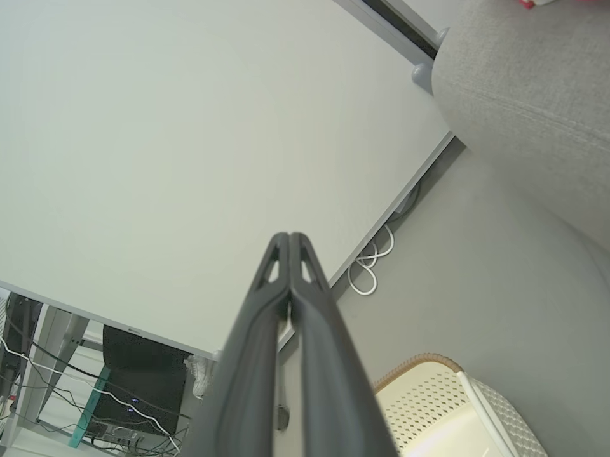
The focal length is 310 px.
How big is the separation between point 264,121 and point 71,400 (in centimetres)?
164.6

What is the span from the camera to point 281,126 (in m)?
0.68

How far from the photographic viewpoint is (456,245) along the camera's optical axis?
2.250ft

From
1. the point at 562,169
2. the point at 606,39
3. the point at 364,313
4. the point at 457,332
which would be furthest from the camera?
the point at 364,313

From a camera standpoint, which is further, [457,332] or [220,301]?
[220,301]

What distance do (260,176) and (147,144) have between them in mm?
252

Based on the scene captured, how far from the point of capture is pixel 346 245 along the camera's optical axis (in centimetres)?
85.5

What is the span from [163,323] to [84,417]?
3.426 ft

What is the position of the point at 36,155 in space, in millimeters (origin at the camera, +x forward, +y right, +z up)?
(623, -573, 157)

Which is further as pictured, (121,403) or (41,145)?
(121,403)

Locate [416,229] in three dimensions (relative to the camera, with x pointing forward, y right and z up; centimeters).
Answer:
(81.3, 28.5, -0.3)

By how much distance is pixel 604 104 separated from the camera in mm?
188

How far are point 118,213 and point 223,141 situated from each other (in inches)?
12.19

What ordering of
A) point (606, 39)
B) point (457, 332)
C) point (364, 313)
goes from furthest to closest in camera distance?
1. point (364, 313)
2. point (457, 332)
3. point (606, 39)

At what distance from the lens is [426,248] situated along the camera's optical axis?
756 millimetres

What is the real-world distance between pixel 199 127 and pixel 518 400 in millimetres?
743

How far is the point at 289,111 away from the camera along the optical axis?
662mm

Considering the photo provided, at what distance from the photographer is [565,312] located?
0.46 meters

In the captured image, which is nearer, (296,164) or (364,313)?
(296,164)

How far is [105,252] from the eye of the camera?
76.0cm

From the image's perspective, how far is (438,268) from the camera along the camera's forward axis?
702 millimetres

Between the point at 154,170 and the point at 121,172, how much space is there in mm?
74

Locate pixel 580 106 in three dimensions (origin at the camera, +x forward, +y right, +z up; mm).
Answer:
(204, 182, 81)
